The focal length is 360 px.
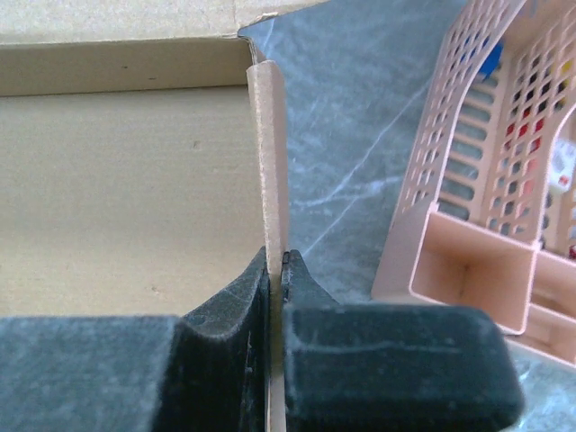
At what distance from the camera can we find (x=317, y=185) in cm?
34.5

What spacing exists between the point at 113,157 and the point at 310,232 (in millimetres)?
193

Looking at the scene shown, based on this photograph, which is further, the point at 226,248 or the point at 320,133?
the point at 320,133

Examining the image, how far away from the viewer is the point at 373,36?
1.315 ft

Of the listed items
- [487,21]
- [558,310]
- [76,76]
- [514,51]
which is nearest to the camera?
[76,76]

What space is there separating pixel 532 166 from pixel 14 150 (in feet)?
1.218

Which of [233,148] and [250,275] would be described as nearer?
[250,275]

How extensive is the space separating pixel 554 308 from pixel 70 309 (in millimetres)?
377

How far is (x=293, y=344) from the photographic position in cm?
3.2

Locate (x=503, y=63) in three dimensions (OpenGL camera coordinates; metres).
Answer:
(0.235, 0.169, -0.394)

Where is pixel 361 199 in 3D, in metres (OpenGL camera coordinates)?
(0.065, 0.014, -0.345)

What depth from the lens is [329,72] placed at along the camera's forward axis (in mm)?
382

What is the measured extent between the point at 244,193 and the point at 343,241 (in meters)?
0.178

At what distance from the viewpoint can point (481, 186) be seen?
0.355 metres

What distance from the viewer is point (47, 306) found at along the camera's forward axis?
192 mm

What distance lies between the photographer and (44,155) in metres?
0.182

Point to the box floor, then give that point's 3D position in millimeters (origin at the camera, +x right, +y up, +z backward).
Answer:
(127, 180), at (-85, 17, -179)

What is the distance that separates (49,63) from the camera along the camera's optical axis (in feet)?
0.509
